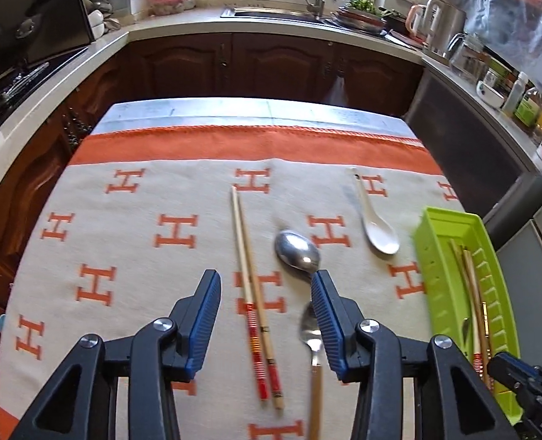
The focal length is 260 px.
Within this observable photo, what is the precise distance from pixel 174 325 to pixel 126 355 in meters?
0.021

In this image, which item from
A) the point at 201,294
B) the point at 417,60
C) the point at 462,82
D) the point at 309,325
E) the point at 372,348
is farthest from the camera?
the point at 417,60

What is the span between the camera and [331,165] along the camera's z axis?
1.202 ft

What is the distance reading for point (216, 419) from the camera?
0.162 metres

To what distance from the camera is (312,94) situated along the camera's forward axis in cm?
85.5

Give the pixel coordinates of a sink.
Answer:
(276,13)

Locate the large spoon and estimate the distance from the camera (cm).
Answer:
[297,251], 26.0 cm

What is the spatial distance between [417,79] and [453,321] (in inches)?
39.04

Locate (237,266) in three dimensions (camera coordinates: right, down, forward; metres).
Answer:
(-0.034, 0.047, 0.254)

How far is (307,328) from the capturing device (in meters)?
0.218

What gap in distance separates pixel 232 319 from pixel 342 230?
0.531ft

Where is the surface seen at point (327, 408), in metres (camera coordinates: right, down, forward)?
(0.051, 0.166, 0.176)

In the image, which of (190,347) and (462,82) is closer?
(190,347)

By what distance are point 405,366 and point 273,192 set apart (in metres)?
0.269

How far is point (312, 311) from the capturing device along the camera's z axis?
22.5 centimetres

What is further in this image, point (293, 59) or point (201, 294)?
point (293, 59)

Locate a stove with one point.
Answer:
(27, 73)

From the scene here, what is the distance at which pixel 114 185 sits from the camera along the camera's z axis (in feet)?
0.974

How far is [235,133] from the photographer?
386 millimetres

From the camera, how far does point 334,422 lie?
168 mm
